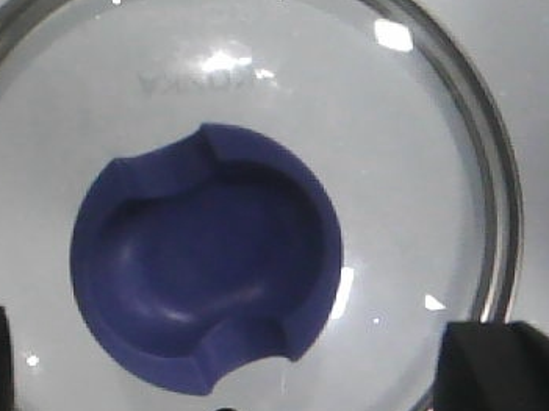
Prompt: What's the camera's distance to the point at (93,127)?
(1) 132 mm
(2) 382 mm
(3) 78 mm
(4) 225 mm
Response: 4

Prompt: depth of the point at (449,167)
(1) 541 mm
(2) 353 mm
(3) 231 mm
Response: 3

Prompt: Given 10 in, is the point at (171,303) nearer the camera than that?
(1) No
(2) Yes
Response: 2

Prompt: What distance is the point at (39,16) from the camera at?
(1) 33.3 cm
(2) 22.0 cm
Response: 2

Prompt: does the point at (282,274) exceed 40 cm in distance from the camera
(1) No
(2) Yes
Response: 1

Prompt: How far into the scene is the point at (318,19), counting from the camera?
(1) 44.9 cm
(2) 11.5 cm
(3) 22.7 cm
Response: 3

